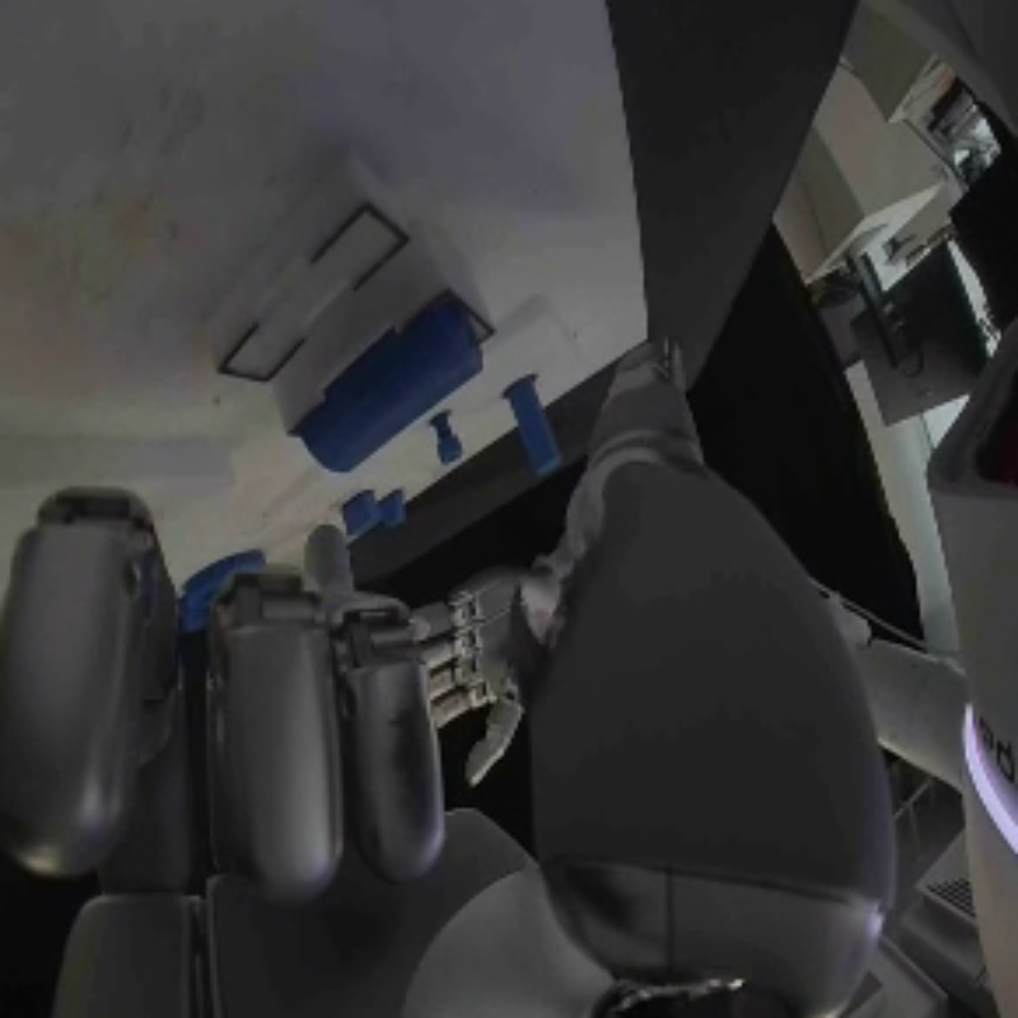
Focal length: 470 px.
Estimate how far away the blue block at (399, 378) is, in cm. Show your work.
Actual size ≈ 6.0 cm
Edges: (308, 449), (469, 326)
Apparent size = √((469 − 308)² + (449 − 326)²) = 203 px
Depth = focal length × actual size / apparent size = 470 × 6.0 / 203 = 13.9 cm
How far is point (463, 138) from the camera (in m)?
0.098
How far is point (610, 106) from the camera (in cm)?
10.6
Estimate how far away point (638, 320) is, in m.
0.277
